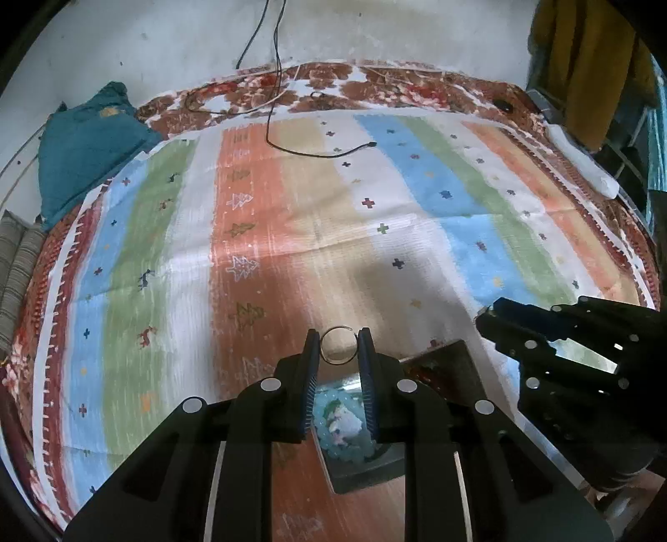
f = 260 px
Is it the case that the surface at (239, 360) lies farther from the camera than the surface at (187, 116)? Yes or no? no
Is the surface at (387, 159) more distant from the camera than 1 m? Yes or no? no
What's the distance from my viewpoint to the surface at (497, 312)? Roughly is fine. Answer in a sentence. The estimated depth of the surface at (497, 312) from the camera is 0.15 m.
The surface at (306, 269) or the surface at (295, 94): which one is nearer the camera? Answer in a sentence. Comparing the surface at (306, 269) with the surface at (295, 94), the nearer to the camera is the surface at (306, 269).
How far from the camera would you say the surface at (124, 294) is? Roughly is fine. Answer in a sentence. From the lens, the surface at (124, 294) is about 0.26 m away.
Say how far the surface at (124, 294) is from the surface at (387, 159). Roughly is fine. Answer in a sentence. The estimated distance from the surface at (387, 159) to the surface at (124, 294) is 0.49 m.
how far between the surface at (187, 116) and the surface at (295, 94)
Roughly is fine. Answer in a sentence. The 3D distance between the surface at (187, 116) and the surface at (295, 94) comes to 0.33 m.
